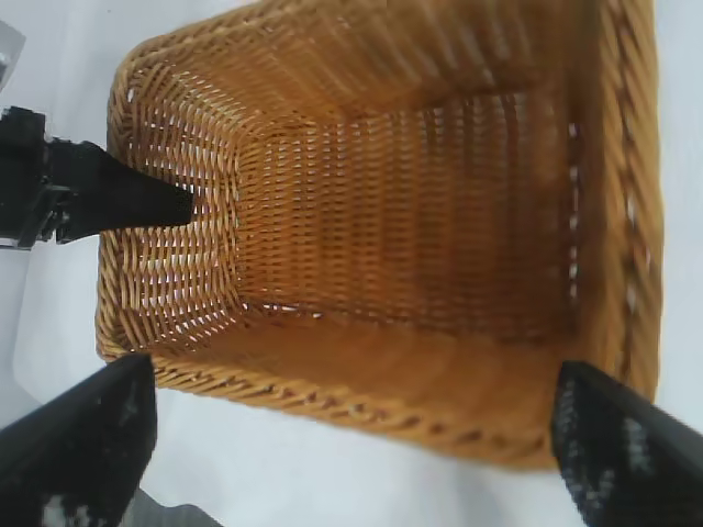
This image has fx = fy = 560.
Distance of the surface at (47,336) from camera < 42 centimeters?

No

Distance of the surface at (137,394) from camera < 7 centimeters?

No

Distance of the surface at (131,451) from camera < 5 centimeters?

No

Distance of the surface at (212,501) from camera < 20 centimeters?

No

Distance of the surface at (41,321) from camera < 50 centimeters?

No

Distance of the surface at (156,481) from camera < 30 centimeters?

No

